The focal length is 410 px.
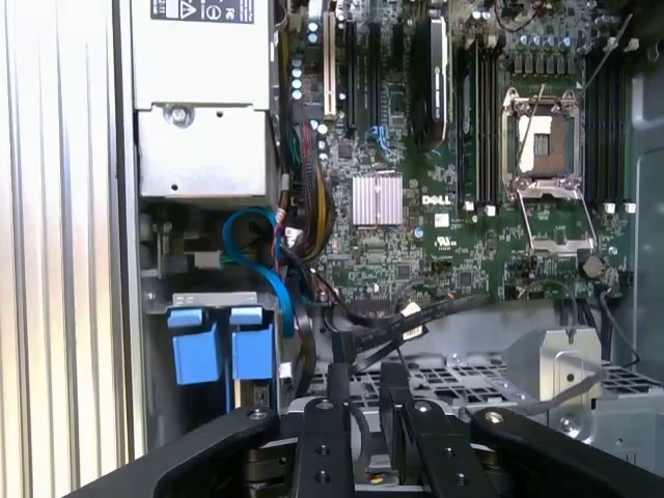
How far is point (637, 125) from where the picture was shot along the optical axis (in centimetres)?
37.2

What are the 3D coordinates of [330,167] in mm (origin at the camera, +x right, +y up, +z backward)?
(-2, 74, -353)

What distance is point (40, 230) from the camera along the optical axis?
1.148ft

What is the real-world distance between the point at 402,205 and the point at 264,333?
18.1 cm

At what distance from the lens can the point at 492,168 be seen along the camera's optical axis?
1.176ft

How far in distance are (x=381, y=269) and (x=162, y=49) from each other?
0.236 m

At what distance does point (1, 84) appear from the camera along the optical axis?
1.126ft

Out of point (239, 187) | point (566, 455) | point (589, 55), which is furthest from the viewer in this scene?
point (589, 55)

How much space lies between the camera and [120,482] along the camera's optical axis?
0.081m

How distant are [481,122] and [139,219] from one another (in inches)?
11.41

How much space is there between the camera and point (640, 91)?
0.372 meters

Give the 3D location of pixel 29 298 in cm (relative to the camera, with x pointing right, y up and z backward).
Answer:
(-26.3, -3.9, -35.1)

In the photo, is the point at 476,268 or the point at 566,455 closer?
the point at 566,455

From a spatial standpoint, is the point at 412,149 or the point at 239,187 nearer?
the point at 239,187

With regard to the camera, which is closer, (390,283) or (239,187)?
(239,187)

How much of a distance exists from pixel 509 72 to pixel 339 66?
6.03 inches

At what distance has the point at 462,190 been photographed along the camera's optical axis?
1.170 feet

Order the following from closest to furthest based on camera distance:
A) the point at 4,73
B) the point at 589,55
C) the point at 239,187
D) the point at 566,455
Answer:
the point at 566,455, the point at 239,187, the point at 4,73, the point at 589,55

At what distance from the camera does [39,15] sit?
34.6cm

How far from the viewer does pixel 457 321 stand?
384mm

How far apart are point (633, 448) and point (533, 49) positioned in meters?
0.338

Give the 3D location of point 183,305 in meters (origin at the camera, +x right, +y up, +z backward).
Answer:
(-0.078, -0.027, -0.215)

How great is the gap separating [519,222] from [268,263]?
0.235 metres
